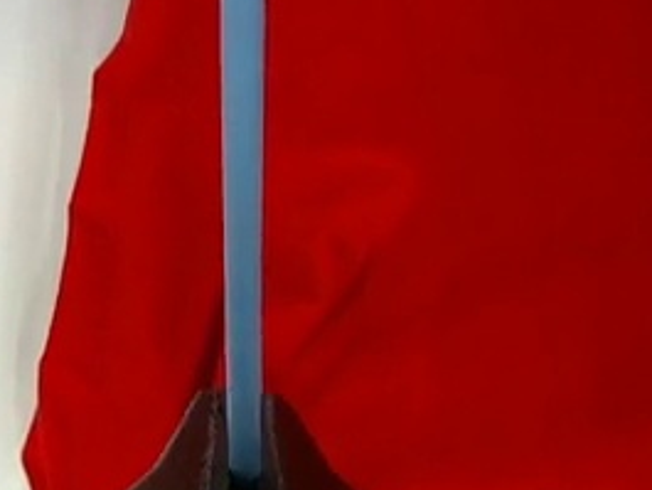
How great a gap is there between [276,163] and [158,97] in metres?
0.061

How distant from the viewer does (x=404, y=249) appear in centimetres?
36.7

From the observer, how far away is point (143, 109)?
1.335 ft

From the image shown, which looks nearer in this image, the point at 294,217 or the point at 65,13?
the point at 294,217

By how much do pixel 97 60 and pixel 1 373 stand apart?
150 millimetres

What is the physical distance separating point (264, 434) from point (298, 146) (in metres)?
0.265

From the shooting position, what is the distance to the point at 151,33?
14.93 inches

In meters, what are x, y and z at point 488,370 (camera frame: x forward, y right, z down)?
(0.322, 0.053, 0.042)

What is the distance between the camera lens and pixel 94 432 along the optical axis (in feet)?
1.269

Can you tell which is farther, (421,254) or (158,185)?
(158,185)

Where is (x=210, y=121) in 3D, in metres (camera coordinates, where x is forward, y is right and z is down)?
(0.402, -0.049, -0.051)

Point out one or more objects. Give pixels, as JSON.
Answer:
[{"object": "blue hanger", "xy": [244, 55]}, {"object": "t-shirt", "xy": [562, 176]}]

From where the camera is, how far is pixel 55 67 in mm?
443

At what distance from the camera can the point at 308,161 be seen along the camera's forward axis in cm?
37.9

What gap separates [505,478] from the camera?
0.330 meters

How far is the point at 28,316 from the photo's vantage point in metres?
0.420

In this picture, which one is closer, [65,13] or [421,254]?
[421,254]

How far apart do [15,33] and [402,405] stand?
0.817 feet
